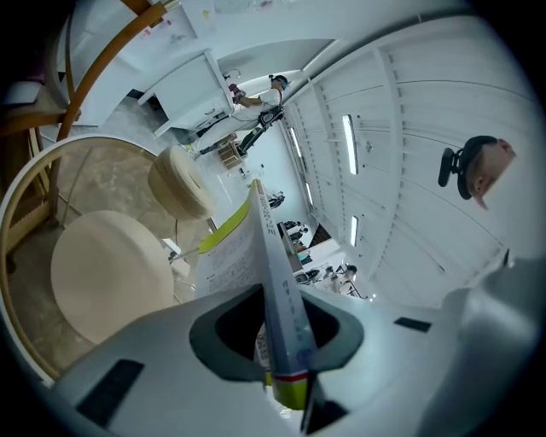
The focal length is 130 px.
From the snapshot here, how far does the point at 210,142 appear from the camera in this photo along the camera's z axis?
4.638 ft

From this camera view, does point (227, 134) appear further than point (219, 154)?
No

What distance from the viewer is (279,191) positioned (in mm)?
5973

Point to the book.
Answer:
(274,282)

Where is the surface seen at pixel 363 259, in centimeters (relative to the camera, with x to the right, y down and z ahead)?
(333.8, 147.1, 395.4)

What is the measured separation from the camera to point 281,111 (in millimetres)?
1398

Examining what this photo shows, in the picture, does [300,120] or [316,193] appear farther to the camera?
[316,193]

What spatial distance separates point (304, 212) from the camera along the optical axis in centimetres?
640.1

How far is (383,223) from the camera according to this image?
2341 mm

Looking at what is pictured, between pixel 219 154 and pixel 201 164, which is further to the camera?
pixel 219 154

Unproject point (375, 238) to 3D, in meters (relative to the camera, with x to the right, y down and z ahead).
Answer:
(2.900, 0.536, 2.984)

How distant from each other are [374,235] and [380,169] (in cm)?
185.7

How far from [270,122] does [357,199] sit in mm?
3121

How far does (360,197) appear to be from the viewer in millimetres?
3067

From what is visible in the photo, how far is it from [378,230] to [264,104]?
3653 millimetres

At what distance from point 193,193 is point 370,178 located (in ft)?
10.96

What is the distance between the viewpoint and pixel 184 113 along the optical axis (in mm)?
825

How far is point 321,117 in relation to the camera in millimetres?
2676
